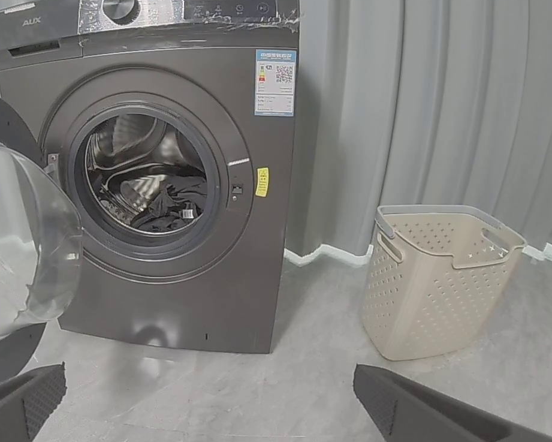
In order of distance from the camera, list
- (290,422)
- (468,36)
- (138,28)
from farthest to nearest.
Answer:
(468,36), (290,422), (138,28)

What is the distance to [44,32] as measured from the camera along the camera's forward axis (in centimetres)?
40.1

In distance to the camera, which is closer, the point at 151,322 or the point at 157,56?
the point at 157,56

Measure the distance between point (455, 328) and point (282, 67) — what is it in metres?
0.787

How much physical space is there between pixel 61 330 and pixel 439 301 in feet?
3.381

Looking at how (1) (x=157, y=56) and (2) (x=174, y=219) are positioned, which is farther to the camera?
(2) (x=174, y=219)

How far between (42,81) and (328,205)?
40.24 inches

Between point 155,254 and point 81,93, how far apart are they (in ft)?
1.209

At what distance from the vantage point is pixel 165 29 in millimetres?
437

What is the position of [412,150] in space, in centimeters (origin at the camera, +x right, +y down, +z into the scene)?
(51.3, -25.4, 113.2)

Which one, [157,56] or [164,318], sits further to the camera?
[164,318]

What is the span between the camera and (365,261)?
1271 millimetres

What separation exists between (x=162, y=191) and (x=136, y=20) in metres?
0.428

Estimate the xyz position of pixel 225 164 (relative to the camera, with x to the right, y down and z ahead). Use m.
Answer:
(-0.092, -0.105, 0.565)

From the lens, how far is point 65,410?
1.781 ft

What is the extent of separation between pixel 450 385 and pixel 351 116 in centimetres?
88.6

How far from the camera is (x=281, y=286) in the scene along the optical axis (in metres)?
1.094

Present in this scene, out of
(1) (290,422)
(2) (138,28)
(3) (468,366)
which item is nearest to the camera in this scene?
(2) (138,28)

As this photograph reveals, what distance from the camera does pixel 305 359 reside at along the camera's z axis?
2.656 feet

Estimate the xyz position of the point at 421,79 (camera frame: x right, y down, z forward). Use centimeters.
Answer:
(53.0, -48.4, 102.4)

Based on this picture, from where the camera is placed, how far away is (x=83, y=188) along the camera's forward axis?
0.582 metres

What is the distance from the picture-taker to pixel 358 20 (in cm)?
94.0

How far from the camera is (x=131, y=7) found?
1.320 feet
